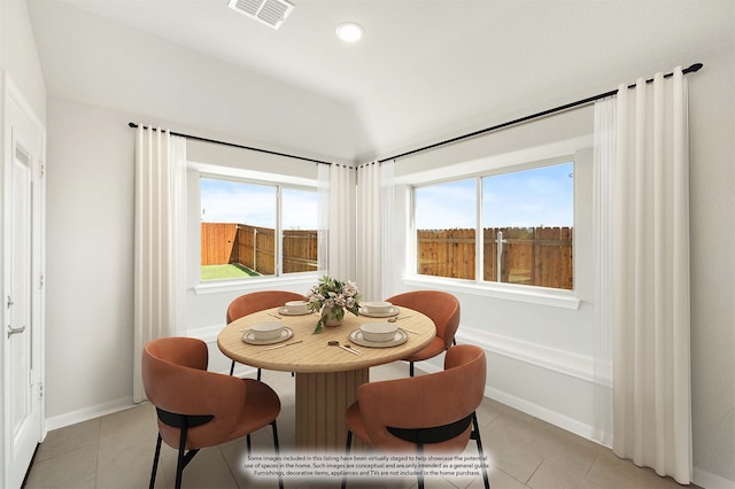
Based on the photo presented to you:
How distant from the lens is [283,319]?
2.14 m

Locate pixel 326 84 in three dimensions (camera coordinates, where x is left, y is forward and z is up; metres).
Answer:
(0.41, 3.08, 1.60)

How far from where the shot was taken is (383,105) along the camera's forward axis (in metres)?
3.28

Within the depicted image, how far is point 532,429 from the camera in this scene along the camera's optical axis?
2.27 m

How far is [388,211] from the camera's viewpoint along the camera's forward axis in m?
3.75

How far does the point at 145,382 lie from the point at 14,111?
5.03ft

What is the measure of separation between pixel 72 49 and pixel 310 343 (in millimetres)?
2594

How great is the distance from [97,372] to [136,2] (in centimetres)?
269

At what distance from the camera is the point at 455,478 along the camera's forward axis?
1.82 metres

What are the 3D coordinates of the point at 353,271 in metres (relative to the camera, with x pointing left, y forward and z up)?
(0.19, 4.13, -0.36)

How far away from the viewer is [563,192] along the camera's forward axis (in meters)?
2.72

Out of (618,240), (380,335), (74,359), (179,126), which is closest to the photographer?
(380,335)

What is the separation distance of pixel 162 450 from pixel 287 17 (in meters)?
3.02

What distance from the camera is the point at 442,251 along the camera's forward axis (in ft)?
12.2

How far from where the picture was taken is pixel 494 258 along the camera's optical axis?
3242 millimetres

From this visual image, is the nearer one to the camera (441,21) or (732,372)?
(732,372)

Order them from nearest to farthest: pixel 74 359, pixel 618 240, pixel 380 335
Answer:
pixel 380 335 → pixel 618 240 → pixel 74 359

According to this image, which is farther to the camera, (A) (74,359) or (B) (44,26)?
(A) (74,359)

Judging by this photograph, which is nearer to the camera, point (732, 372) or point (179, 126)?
point (732, 372)

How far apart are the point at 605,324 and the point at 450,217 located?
1904 millimetres

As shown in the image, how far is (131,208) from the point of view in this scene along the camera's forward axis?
259 centimetres

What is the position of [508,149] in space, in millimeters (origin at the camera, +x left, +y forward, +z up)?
(-1185, 2607, 798)

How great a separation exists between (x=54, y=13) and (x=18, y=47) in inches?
19.3
